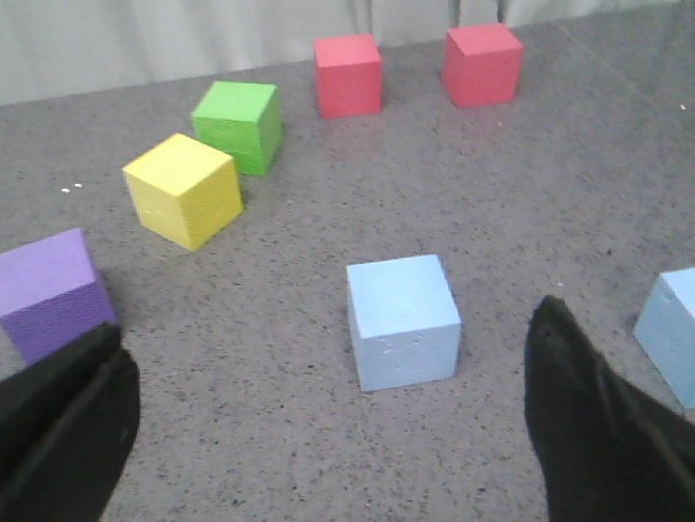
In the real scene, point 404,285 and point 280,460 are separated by 0.13 m, point to point.
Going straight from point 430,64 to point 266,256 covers 0.34 m.
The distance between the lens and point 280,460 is 0.36 m.
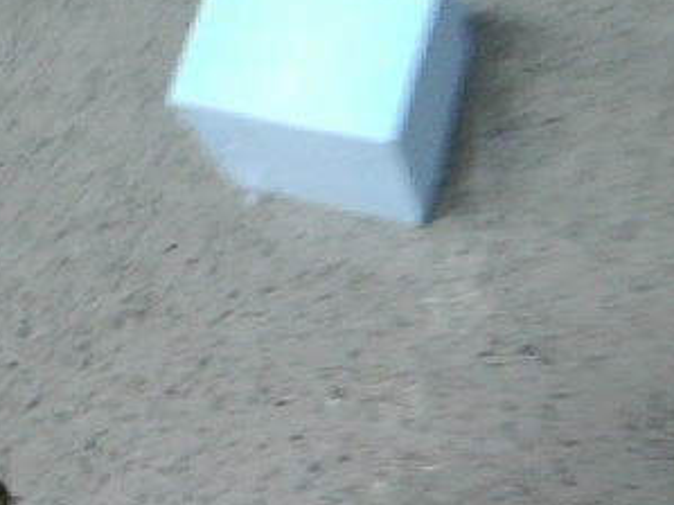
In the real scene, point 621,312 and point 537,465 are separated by 0.05 m, point to point.
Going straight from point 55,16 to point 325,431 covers 0.17 m.
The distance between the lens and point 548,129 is 0.32 m.
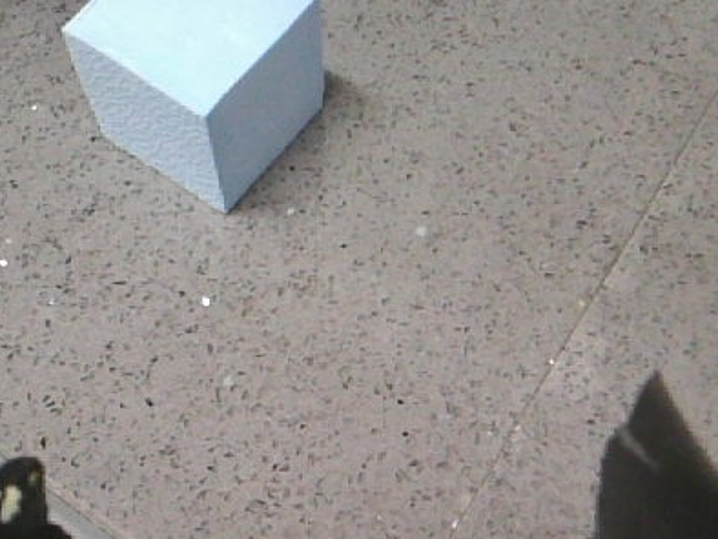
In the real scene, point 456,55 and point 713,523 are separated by 0.29 m, point to point.
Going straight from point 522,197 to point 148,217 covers 0.13 m.
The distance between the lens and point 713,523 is 0.09 m.
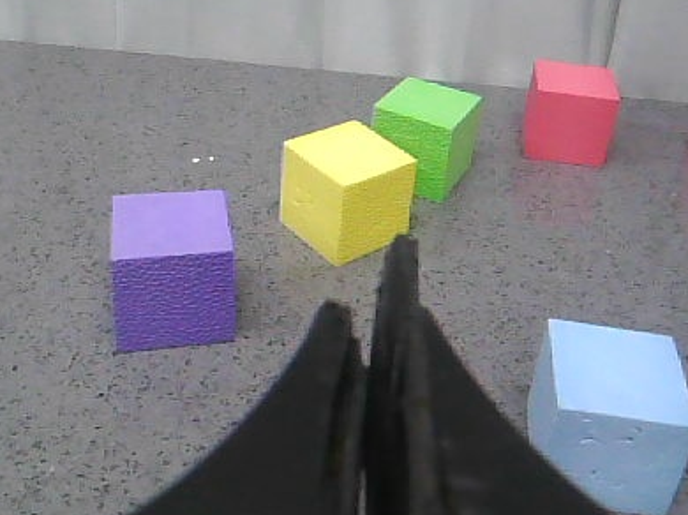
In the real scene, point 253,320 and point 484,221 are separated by 0.19 m, point to point.
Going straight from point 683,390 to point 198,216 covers 0.26 m.
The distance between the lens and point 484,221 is 0.59 m.
